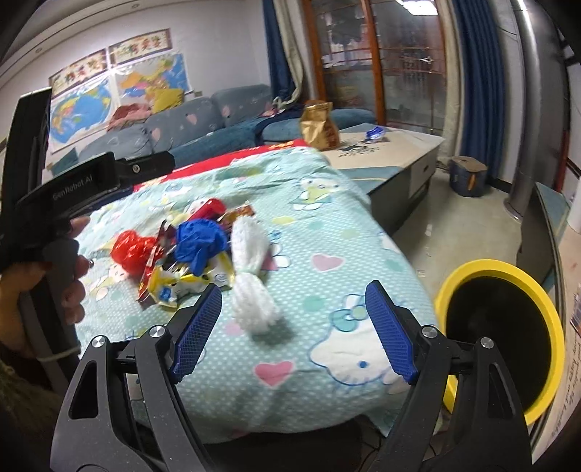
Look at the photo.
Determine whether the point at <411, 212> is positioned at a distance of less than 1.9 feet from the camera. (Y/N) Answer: N
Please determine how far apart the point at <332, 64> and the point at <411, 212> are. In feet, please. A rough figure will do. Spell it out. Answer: seven feet
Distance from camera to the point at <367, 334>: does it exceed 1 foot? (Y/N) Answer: N
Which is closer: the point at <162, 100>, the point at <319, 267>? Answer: the point at <319, 267>
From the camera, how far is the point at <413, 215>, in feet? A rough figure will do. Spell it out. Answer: four feet
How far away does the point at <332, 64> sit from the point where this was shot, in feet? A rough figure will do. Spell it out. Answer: seven feet
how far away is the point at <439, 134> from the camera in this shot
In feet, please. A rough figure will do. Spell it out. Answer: six feet
